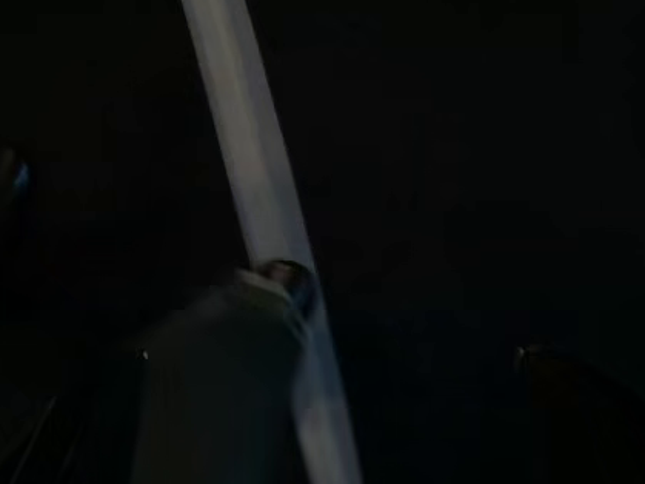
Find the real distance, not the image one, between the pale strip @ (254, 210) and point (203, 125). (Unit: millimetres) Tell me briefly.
The distance is about 95 mm.
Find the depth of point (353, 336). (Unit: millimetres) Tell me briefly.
Depth: 609 mm.
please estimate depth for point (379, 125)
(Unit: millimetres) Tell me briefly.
Close to 609 mm.
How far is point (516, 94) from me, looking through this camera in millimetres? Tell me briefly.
617 mm or so.
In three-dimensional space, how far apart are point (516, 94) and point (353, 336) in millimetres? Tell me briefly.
Straight line: 279 mm.
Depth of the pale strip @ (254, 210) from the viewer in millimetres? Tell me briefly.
Around 602 mm.
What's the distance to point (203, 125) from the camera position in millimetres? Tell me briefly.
602 mm or so.
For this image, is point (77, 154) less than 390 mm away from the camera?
Nope
